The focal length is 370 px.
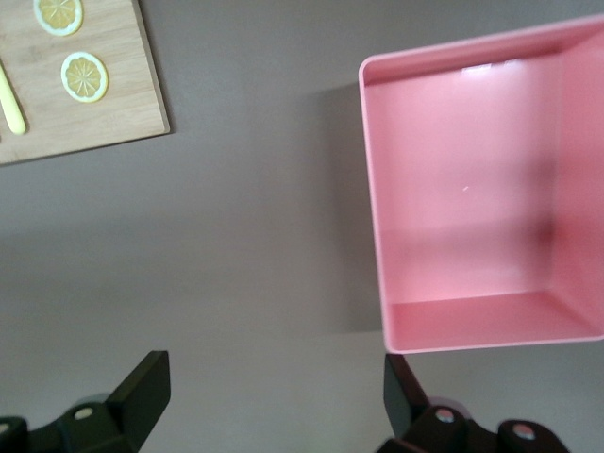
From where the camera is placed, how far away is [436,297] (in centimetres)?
50.5

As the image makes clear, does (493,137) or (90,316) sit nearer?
(493,137)

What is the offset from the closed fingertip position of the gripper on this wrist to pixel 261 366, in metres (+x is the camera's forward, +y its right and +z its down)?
(0.398, -0.055, 0.154)

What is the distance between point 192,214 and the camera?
0.50 metres

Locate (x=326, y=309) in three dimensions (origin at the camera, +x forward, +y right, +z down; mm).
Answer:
(524, 31, 116)

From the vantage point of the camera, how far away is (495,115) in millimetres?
431

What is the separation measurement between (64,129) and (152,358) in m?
0.46

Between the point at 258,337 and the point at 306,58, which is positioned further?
the point at 258,337

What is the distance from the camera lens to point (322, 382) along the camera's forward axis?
559 millimetres

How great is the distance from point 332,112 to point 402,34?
0.12 metres

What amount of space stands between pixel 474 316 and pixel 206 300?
36.8 cm

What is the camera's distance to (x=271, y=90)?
446 mm

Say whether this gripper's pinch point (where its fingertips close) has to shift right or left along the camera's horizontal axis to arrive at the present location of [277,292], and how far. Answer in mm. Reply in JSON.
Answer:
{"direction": "left", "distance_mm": 27}

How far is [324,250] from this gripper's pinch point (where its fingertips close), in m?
0.34

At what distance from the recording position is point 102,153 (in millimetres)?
490

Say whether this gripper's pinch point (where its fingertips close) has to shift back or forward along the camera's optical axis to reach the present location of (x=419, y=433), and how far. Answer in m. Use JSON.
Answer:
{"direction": "back", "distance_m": 0.067}

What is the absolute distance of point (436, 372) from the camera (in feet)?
1.76

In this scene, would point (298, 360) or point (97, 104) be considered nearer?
point (97, 104)

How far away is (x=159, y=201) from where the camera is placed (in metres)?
0.50

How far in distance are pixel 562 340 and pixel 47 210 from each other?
26.82 inches

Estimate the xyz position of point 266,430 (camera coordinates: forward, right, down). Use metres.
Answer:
(0.596, -0.062, 0.333)

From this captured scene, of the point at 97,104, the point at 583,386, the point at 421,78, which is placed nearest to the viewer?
the point at 421,78

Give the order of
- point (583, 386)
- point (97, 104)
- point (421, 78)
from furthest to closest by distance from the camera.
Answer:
point (583, 386)
point (97, 104)
point (421, 78)

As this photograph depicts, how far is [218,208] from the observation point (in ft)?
1.63

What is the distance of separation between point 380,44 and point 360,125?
9.2 cm

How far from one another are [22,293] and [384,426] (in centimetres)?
60.5

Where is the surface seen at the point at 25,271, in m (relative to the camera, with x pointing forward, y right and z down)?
(0.554, -0.428, 0.066)
